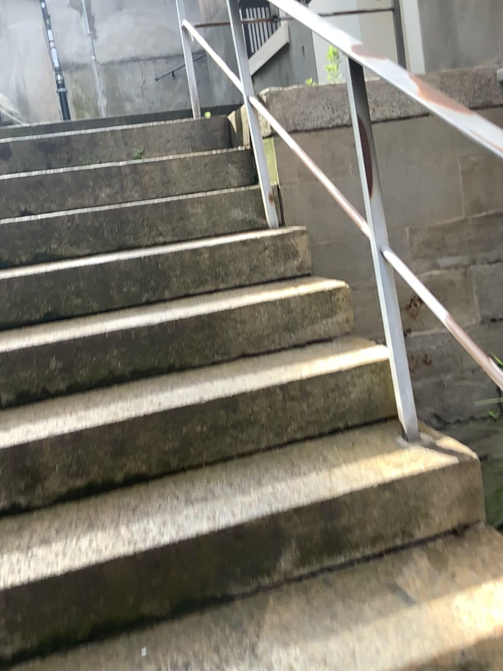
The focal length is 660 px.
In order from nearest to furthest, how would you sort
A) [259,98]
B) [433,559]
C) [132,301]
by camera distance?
[433,559]
[132,301]
[259,98]

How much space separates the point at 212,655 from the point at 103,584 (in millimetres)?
252

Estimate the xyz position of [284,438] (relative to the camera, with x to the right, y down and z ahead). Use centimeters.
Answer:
(8, 26, 170)

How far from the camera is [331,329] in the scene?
204cm

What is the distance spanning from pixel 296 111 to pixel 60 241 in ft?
3.36

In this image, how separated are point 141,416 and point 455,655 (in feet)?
2.75

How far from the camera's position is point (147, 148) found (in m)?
3.02

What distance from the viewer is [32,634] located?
1.29 m

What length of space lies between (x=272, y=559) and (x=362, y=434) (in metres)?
0.46

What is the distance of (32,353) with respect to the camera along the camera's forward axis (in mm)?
1822

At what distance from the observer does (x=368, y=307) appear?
2.61 m

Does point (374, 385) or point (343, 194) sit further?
point (343, 194)

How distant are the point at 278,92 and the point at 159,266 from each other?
876 millimetres

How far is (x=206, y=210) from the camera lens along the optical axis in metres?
2.56

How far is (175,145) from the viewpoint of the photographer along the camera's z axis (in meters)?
3.05

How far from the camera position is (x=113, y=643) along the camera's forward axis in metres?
1.30

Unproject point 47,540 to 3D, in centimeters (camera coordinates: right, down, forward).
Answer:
(-42, 43, 141)

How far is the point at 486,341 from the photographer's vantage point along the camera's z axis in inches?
115

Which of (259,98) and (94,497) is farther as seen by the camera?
(259,98)

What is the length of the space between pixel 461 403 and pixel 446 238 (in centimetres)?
69

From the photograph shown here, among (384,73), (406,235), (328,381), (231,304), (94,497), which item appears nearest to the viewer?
(384,73)

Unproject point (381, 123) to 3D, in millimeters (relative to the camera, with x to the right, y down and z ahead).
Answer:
(520, -851, 2608)
